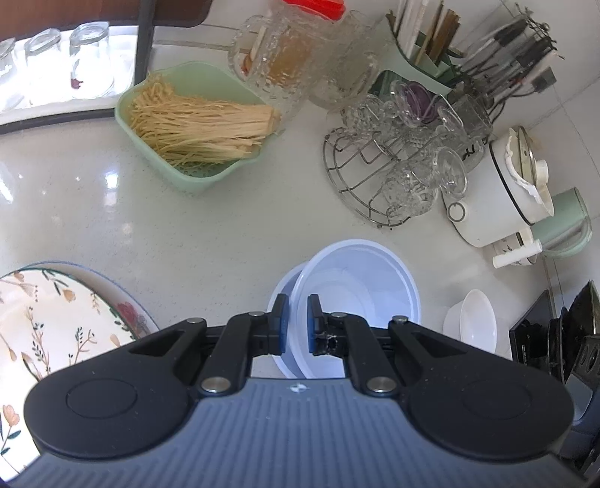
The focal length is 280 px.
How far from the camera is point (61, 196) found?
0.654 feet

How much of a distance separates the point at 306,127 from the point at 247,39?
153mm

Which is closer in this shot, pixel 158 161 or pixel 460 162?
pixel 158 161

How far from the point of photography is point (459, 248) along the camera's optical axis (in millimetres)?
449

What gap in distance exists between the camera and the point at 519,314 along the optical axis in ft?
1.654

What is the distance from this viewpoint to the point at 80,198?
0.210 metres

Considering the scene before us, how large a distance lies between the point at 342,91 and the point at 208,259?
303mm

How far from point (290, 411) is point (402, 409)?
2.5 centimetres

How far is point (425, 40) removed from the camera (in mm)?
345

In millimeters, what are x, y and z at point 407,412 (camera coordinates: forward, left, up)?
(49, -24, -38)

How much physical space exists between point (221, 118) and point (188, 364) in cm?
21.0

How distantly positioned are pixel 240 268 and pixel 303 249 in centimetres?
7.5

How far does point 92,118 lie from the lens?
0.238 meters

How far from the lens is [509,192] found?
35.0 cm

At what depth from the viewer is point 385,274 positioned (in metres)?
0.215

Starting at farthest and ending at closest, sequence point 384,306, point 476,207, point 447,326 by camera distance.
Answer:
point 476,207 → point 447,326 → point 384,306

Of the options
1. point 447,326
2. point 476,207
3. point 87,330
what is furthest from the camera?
point 476,207

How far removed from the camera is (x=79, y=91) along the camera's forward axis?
0.711 ft

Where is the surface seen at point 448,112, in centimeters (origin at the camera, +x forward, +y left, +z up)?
(33.9, -21.6, 18.0)

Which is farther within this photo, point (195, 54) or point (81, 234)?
point (195, 54)

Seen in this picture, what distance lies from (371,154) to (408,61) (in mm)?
160

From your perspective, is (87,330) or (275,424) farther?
(87,330)

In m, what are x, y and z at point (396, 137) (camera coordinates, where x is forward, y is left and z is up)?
(0.306, -0.115, 0.117)
